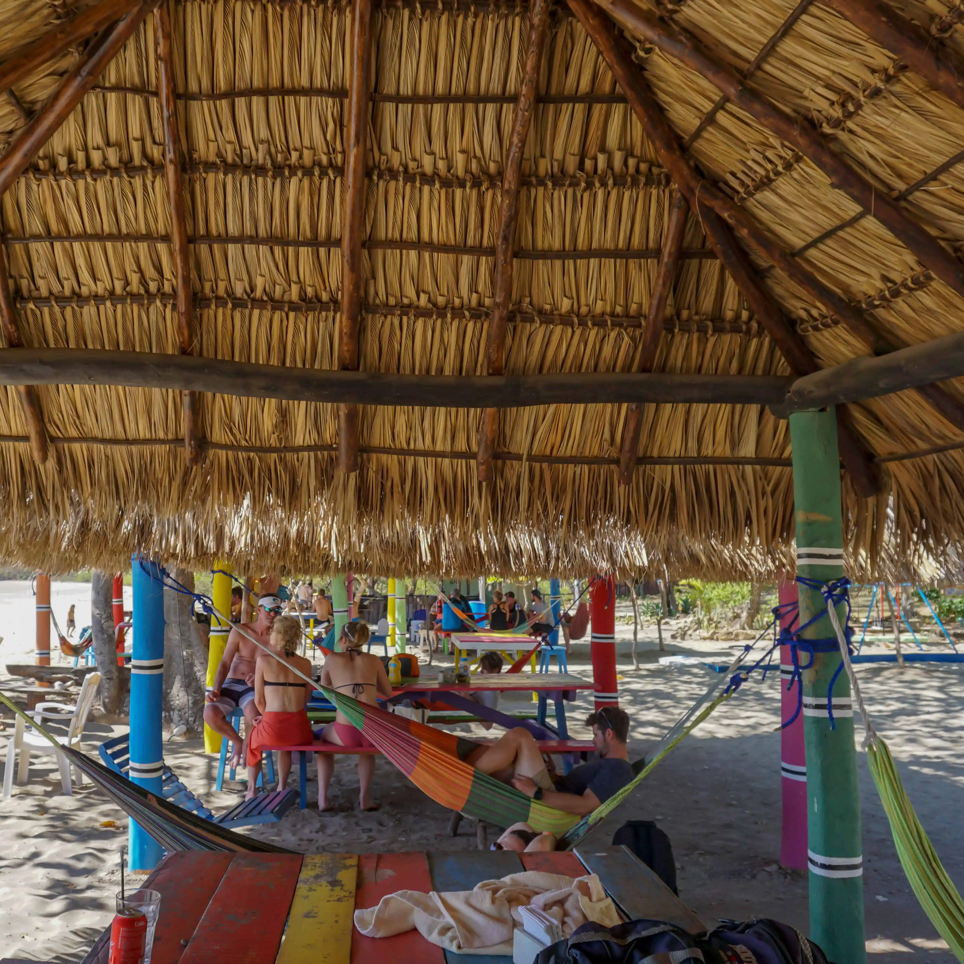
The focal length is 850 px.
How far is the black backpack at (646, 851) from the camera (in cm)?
304.9
